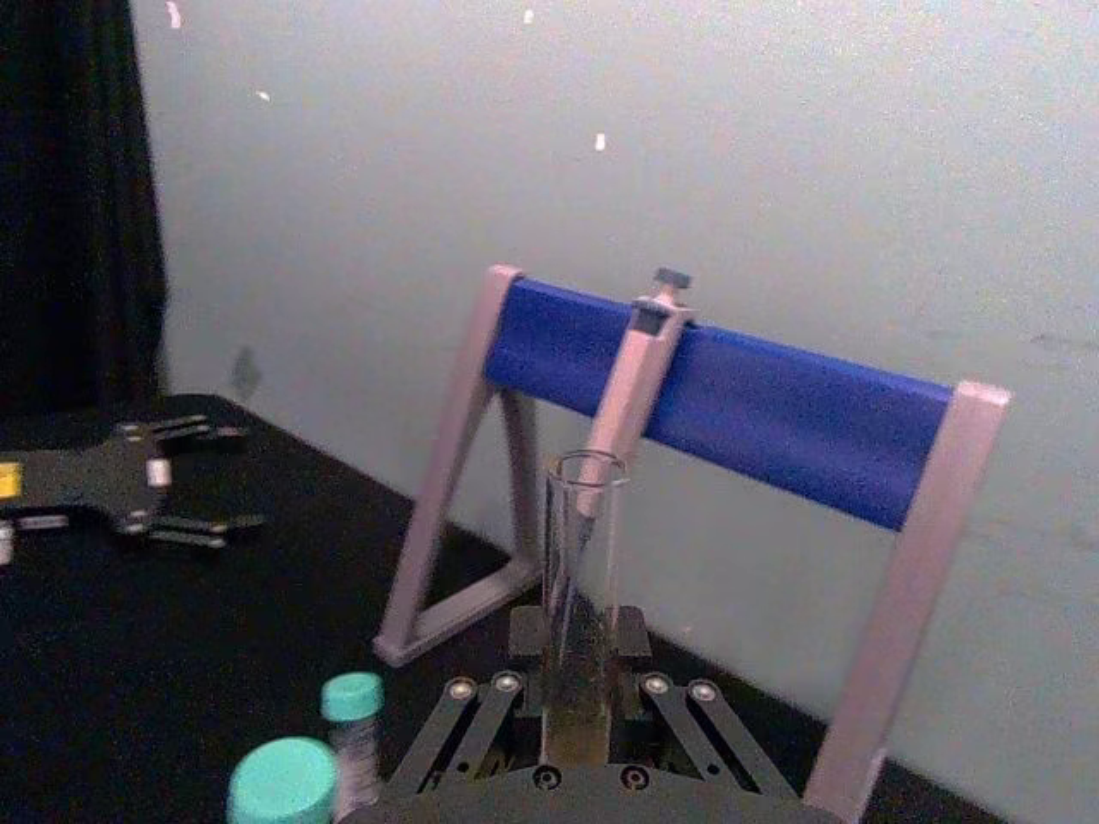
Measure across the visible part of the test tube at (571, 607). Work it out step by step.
Actual span: about 1.5 cm
Endpoints: (543, 606), (617, 609)
Span in the image = sqrt((617 - 543)^2 + (609 - 606)^2) = 74 px
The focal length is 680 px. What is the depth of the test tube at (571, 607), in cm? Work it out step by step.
Distance from the camera = focal length * actual span / span in the image = 680 * 1.5 / 74 = 13.8 cm
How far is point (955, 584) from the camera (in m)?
0.407
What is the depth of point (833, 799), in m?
0.306
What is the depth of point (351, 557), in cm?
59.0
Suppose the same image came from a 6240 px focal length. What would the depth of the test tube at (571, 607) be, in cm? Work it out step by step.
Distance from the camera = focal length * actual span / span in the image = 6240 * 1.5 / 74 = 126.5 cm
